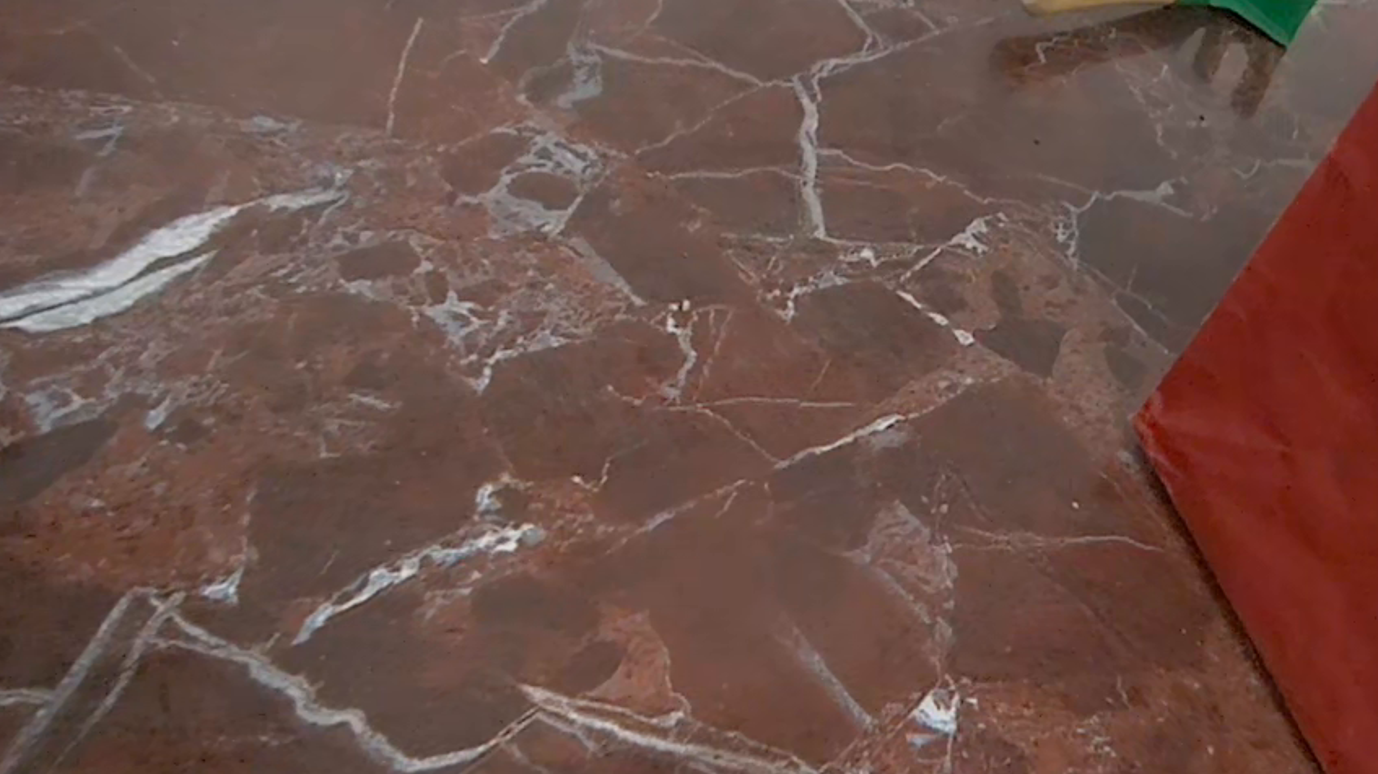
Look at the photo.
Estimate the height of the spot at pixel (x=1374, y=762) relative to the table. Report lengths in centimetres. It's 1.5 cm up.
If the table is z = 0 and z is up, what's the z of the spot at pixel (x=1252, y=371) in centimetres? Its height is 4.9 cm.
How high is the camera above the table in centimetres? The camera is at 21.9 cm.
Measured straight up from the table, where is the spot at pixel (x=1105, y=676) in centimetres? Its height is 0.0 cm.
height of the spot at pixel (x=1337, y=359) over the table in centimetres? Its height is 7.0 cm.
